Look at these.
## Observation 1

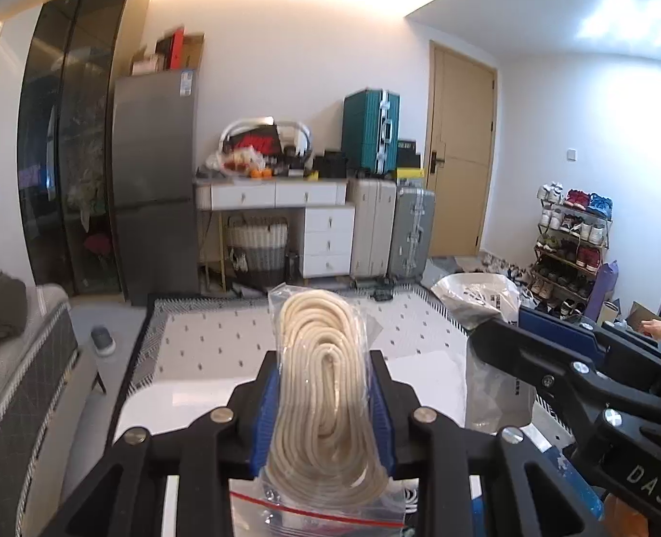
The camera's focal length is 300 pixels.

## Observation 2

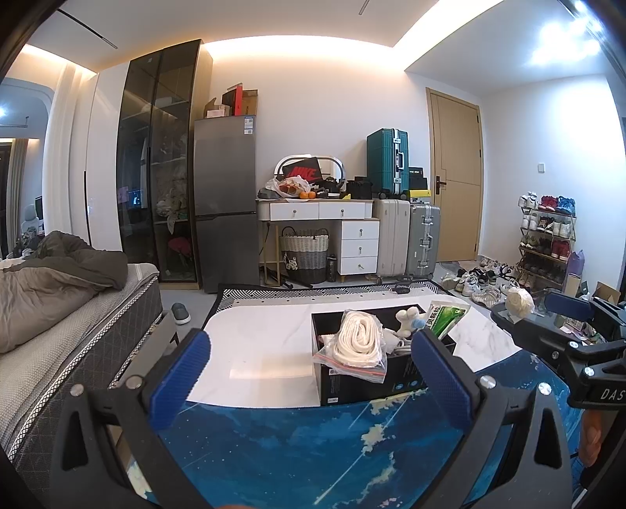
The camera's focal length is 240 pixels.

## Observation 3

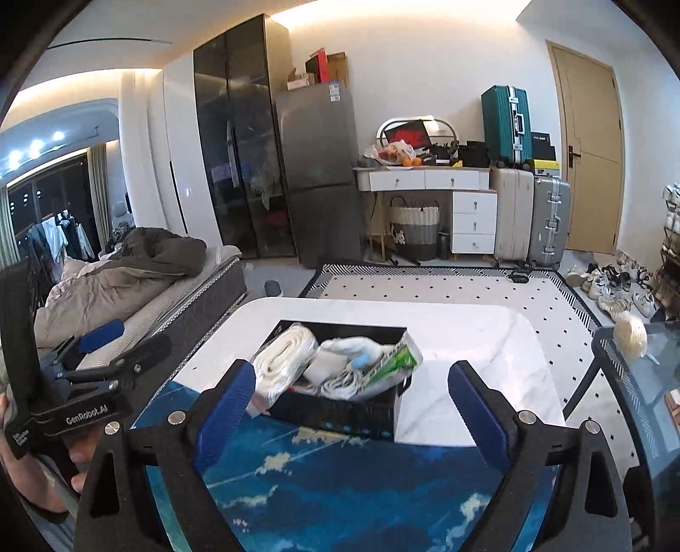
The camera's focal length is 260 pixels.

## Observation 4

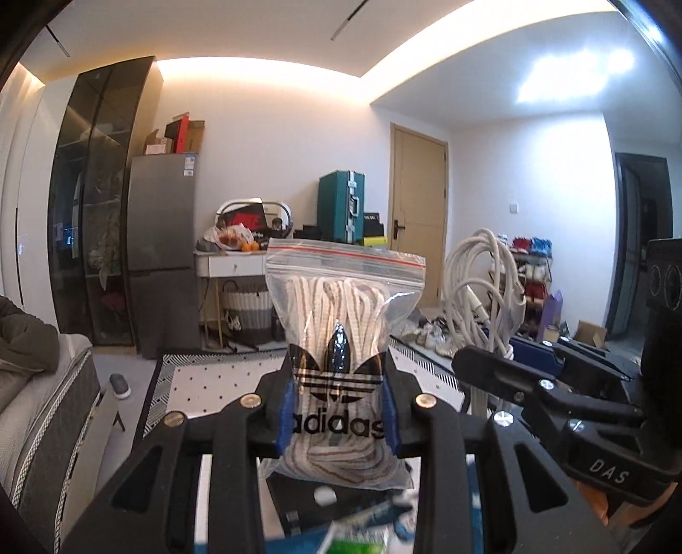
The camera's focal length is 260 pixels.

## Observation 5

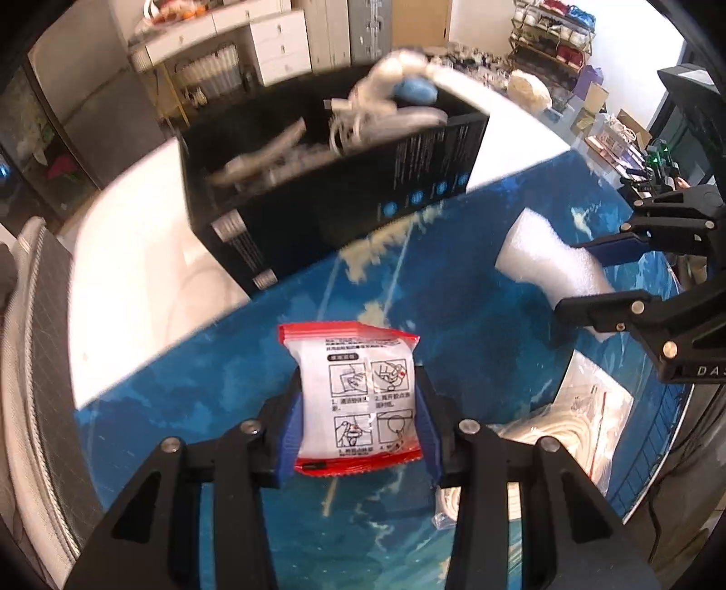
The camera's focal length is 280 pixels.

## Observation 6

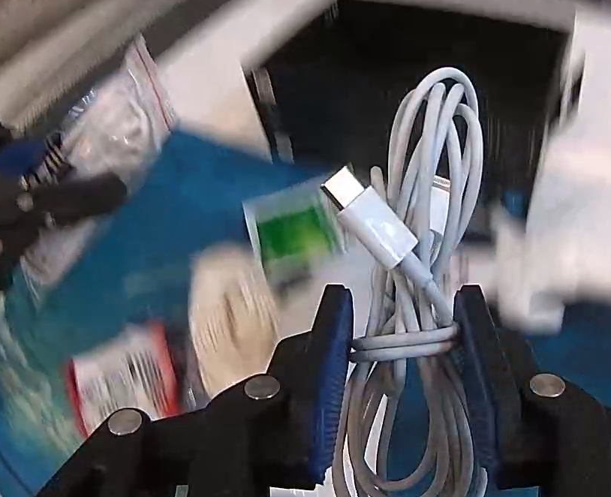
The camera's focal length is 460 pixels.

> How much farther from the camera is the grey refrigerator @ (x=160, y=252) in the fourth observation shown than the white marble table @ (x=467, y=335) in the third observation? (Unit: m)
0.99
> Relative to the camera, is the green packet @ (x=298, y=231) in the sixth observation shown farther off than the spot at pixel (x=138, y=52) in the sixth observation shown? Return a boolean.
True
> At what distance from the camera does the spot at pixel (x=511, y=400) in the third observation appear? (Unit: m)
0.26
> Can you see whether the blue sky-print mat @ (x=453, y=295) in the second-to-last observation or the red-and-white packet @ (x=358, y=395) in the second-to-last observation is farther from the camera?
blue sky-print mat
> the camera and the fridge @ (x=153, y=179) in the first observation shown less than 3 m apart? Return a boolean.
True
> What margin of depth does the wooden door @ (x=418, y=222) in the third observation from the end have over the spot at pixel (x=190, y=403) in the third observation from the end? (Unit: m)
1.74
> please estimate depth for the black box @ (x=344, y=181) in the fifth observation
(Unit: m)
0.12
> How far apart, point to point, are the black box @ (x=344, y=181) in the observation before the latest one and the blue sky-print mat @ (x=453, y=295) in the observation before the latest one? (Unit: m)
0.09
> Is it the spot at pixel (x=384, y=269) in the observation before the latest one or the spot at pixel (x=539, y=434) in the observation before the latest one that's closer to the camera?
spot at pixel (x=539, y=434) in the observation before the latest one
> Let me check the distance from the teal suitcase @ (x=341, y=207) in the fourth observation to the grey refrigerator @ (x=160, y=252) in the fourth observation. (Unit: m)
1.35
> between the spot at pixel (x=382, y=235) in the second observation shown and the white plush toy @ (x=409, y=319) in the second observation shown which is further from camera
spot at pixel (x=382, y=235) in the second observation shown
